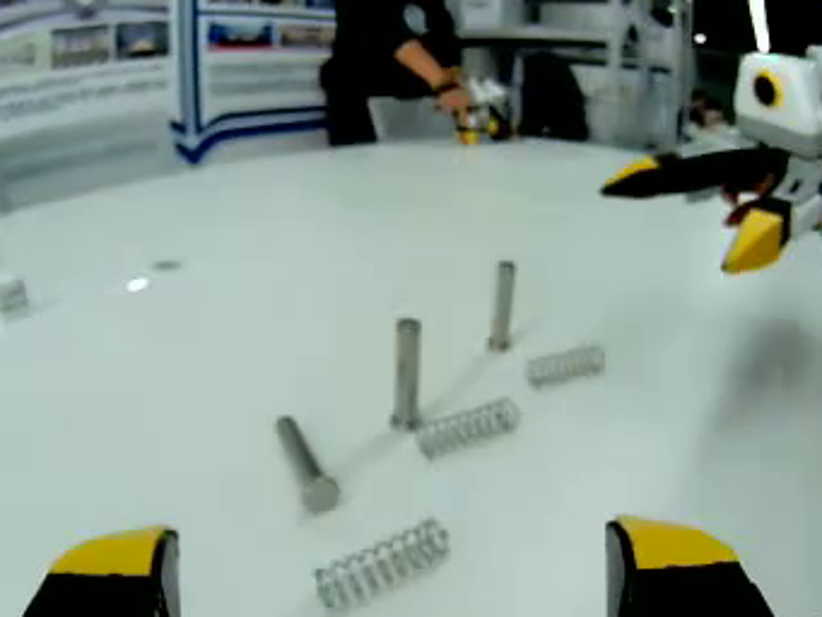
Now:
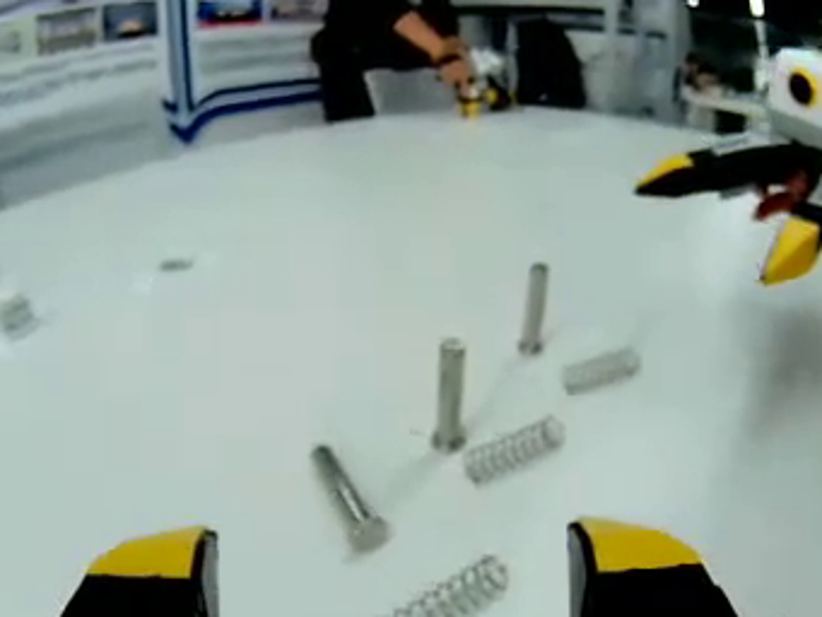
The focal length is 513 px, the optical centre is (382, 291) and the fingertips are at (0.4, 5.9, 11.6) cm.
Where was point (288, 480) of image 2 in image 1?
[251, 453]
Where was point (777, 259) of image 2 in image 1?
[739, 249]
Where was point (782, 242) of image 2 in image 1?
[744, 233]
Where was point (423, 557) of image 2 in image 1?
[371, 522]
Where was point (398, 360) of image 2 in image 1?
[369, 351]
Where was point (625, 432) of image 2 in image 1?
[589, 423]
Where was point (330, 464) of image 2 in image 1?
[293, 433]
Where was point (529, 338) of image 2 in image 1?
[497, 335]
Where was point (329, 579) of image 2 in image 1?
[282, 540]
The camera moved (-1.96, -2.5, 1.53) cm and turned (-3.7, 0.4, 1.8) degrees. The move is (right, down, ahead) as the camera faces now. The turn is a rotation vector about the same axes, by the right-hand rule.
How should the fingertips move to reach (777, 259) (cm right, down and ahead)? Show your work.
Same point in image 1: (739, 249)
Lens distortion: large, but it mostly cancels out here
Corrected for the turn = (739, 249) rotated by (3.7, -0.4, -1.8) degrees = (735, 204)
Disparity in y = 204 - 259 = -55 px
Pixels from centre = 204 - 291 = -87 px
Depth = (focal length * move down - pixels from centre * move ahead) / disparity = (513 * (-2.5) - (-87) * 1.53) / (-55) = (-1282.5 - (-133.11)) / (-55) = -1149.39 / (-55) = 20.9 cm
Right of the camera ≈ 20.6 cm
Down from the camera ≈ -1.7 cm
Offset = (right, down, depth) - fingertips = (20.6, -1.7, 20.9) - (0.4, 5.9, 11.6) = (20.2, -7.6, 9.3) cm
Between the fingers? no
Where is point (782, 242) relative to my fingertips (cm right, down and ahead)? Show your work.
Same point in image 1: (744, 233)
Lens distortion: large, but it mostly cancels out here
Corrected for the turn = (744, 233) rotated by (3.7, -0.4, -1.8) degrees = (740, 188)
Disparity in y = 188 - 242 = -54 px
Pixels from centre = 188 - 291 = -103 px
Depth = (focal length * move down - pixels from centre * move ahead) / disparity = (513 * (-2.5) - (-103) * 1.53) / (-54) = (-1282.5 - (-157.59)) / (-54) = -1124.91 / (-54) = 20.8 cm
Right of the camera ≈ 21.0 cm
Down from the camera ≈ -2.6 cm
Offset = (right, down, depth) - fingertips = (21.0, -2.6, 20.8) - (0.4, 5.9, 11.6) = (20.6, -8.5, 9.2) cm
Between the fingers? no
